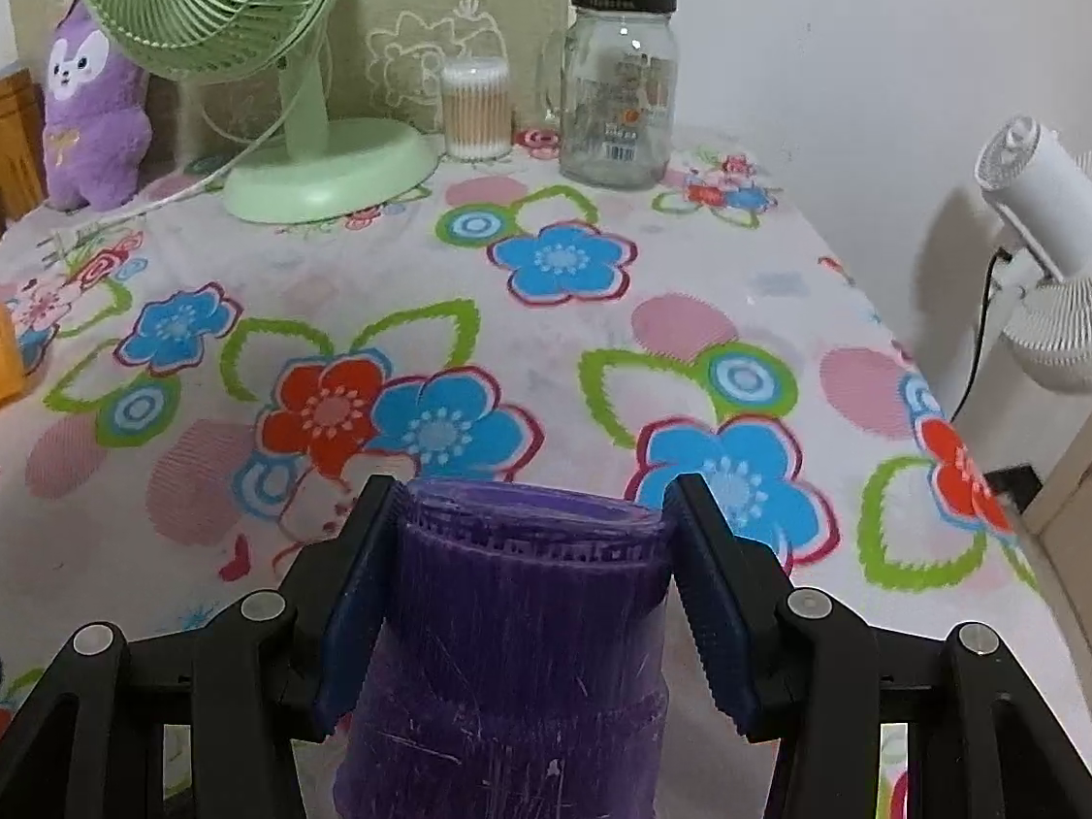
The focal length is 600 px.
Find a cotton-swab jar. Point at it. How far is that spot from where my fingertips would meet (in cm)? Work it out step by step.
Where the fingertips would meet: pixel (539, 502), depth ≈ 12.9 cm
Cotton-swab jar: pixel (477, 87), depth ≈ 42.8 cm
Forward = object depth − fingertip depth = 42.8 − 12.9 = 29.9 cm
Right of the fingertips ≈ -4.5 cm
Down from the fingertips ≈ -22.8 cm
Straight-line distance = √(forward² + right² + down²) = √(29.9² + (-4.5)² + (-22.8)²) = 37.9 cm
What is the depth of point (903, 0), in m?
0.44
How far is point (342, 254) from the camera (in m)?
0.35
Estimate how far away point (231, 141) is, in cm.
51.8
